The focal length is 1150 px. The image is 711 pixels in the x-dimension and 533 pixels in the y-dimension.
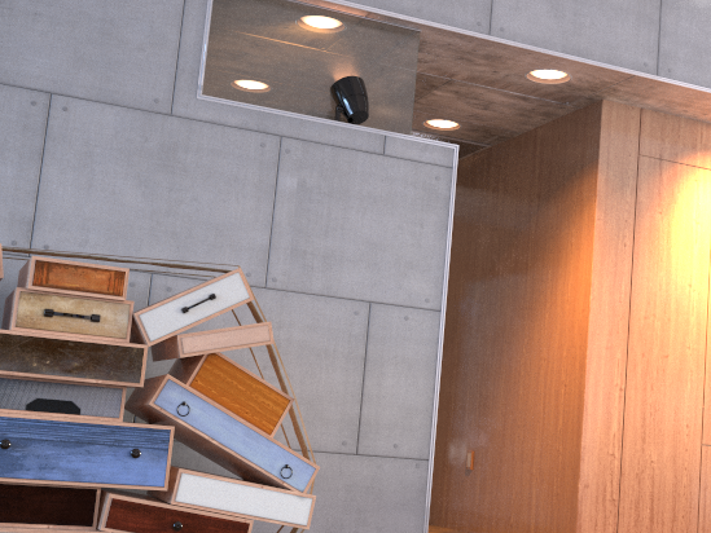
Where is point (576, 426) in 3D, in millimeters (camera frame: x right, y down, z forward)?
(1213, 876, 6218)

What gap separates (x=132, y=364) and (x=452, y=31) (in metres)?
2.48

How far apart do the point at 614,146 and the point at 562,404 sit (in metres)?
1.49

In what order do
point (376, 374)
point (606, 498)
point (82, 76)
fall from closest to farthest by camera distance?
point (82, 76) < point (376, 374) < point (606, 498)

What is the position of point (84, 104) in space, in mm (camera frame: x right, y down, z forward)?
(-1139, -686, 4917)

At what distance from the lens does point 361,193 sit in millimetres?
5321

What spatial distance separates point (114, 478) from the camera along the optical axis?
13.4ft

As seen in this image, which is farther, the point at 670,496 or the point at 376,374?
the point at 670,496

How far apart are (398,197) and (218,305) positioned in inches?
56.4

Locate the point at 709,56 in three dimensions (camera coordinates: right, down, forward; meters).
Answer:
(1.92, -1.14, 6.13)

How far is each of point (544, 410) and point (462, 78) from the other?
1956mm

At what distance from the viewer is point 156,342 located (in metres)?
4.13

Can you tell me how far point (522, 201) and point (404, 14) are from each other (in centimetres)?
202

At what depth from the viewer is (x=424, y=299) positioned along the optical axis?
5375 mm

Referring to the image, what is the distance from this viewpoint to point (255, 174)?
203 inches

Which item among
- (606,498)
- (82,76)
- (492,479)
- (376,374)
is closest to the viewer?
(82,76)

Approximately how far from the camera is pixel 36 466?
157 inches

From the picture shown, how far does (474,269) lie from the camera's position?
25.2ft

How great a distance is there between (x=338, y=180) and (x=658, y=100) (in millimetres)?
2138

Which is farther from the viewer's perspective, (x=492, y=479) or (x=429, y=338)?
(x=492, y=479)

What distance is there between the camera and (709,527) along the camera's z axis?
6391 mm

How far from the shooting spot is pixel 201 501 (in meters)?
4.18
